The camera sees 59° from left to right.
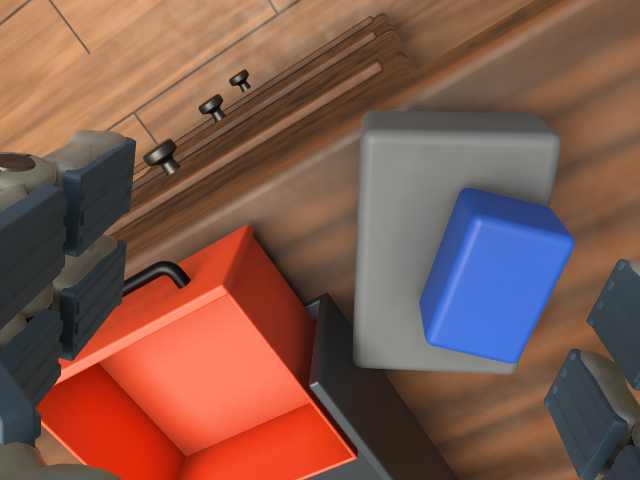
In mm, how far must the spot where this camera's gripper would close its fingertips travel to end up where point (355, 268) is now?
279

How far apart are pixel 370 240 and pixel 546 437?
0.283 metres

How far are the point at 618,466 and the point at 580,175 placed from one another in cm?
31.8

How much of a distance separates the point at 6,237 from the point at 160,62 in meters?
1.158

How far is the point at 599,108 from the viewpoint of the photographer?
380 mm

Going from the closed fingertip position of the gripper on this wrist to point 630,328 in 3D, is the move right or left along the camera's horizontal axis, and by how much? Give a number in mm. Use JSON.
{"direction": "right", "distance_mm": 60}

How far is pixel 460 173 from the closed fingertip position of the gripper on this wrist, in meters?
0.216

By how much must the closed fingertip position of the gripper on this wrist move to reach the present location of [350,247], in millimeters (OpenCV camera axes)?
(14, -5, 290)

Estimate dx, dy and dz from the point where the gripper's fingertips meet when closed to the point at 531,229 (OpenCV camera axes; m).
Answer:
(0.104, -0.016, 0.158)

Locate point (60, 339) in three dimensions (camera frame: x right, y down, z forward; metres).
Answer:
(-0.059, 0.023, 0.128)

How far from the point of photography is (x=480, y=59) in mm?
373

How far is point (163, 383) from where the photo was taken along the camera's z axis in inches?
19.28

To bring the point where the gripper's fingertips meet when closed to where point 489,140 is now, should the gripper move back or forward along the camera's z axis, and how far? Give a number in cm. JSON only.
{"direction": "forward", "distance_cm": 18.7}

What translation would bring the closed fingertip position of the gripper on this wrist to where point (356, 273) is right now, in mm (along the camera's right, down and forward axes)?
(15, 12, 238)

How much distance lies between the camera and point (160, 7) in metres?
1.108

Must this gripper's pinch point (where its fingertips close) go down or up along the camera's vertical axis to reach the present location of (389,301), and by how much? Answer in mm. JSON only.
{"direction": "down", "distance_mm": 32}

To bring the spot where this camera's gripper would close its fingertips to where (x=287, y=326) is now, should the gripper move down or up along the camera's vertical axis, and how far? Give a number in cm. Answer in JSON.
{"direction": "down", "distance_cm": 5.1}

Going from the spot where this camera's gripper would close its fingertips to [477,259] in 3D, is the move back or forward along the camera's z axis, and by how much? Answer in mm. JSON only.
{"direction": "forward", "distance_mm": 165}

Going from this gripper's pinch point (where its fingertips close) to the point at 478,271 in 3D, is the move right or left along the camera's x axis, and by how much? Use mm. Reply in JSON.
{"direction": "right", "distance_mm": 79}

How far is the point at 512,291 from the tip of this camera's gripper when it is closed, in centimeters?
20.0
